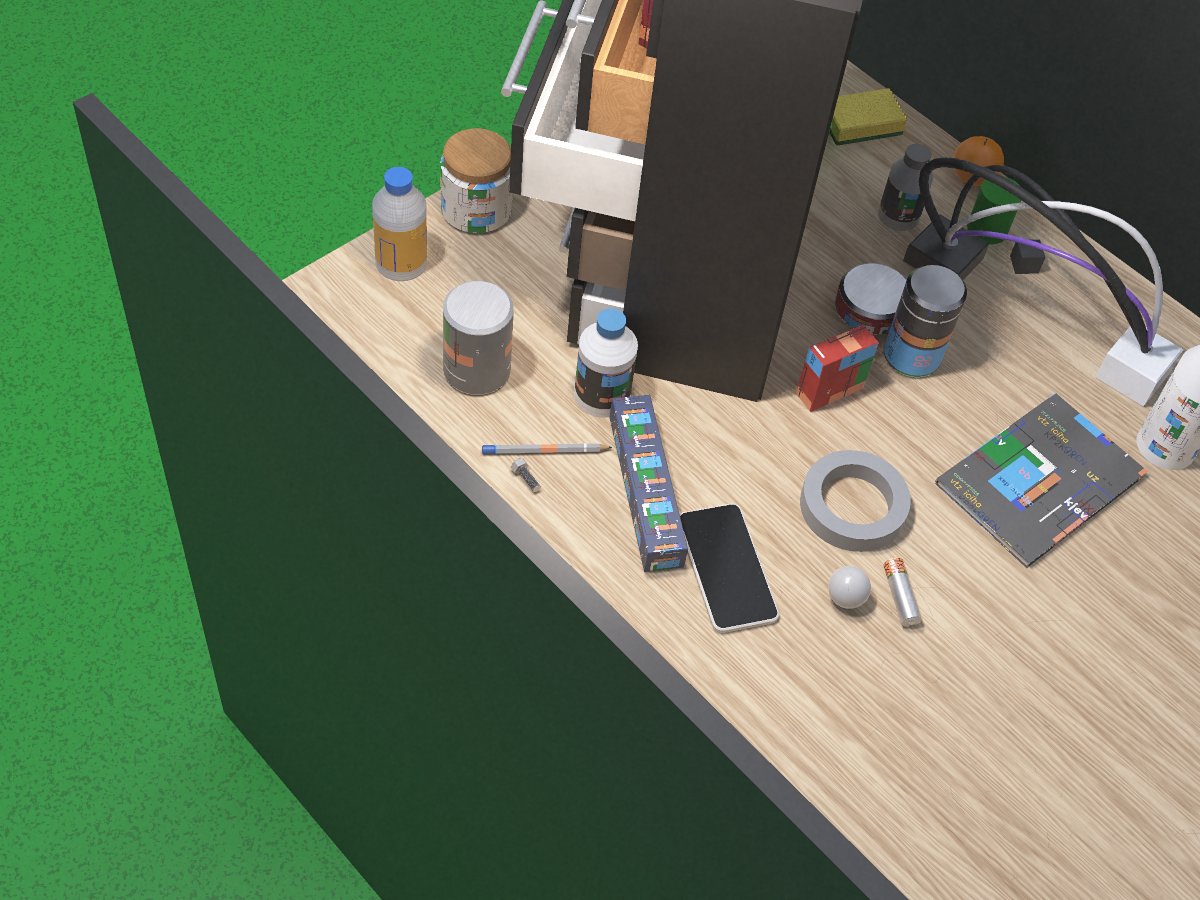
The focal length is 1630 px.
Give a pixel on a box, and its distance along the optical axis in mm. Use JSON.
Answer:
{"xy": [836, 367], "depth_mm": 1745}

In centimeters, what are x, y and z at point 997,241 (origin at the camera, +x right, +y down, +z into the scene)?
(47.8, -25.1, 196.2)

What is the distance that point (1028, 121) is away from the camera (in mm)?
2236

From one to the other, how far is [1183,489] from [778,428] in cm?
44.4

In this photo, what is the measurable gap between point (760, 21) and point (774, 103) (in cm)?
8.9

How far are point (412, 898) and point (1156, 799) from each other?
102.1 centimetres

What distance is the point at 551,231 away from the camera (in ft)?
6.31

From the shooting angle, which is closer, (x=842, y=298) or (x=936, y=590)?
(x=936, y=590)

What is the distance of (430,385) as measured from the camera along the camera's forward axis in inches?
69.91

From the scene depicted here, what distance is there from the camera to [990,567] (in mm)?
1692

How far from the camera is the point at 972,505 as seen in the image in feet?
5.66

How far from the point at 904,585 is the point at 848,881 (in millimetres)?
580

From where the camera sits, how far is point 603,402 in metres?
1.75

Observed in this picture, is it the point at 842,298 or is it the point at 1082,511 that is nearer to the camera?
the point at 1082,511

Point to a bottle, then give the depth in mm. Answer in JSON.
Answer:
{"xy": [905, 190], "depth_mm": 1913}

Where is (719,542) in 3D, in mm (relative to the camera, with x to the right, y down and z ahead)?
(123, 95, 1675)

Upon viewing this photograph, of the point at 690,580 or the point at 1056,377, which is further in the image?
the point at 1056,377

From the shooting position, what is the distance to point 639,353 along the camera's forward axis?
1.78 meters

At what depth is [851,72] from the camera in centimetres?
212.7
